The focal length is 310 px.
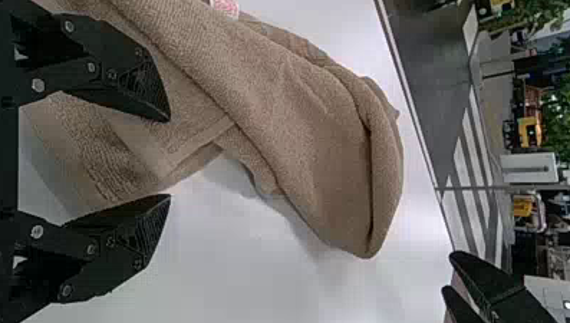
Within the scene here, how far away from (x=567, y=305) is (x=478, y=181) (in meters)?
3.799

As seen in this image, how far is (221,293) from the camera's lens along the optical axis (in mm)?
235

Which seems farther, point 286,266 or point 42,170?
point 286,266

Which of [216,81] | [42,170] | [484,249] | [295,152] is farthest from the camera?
[484,249]

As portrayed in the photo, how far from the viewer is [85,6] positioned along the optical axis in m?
0.174

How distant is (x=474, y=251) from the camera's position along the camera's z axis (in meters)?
4.632

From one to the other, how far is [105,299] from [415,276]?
1.663 ft

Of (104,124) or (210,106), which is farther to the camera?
(210,106)

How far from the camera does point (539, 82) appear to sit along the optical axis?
927.1cm

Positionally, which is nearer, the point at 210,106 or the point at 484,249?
the point at 210,106

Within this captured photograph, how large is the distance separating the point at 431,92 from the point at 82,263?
4.062 m

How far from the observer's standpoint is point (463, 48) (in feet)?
17.474

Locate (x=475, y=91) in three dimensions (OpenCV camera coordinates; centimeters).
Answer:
(357.0, -132.0, 582.9)

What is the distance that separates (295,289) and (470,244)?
5.038 meters

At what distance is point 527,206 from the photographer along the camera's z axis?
7.337 m

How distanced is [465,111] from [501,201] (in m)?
3.161

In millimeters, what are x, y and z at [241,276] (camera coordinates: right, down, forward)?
(-35, 93, 252)

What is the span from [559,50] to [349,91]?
801.7 centimetres

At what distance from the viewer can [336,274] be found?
0.358 meters

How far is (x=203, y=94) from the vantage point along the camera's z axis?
0.218m

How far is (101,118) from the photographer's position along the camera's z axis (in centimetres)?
18.0

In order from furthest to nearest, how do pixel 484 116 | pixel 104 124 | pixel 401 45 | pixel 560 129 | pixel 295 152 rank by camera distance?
pixel 560 129
pixel 484 116
pixel 401 45
pixel 295 152
pixel 104 124

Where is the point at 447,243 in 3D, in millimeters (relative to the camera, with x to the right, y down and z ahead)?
(366, 185, 708)
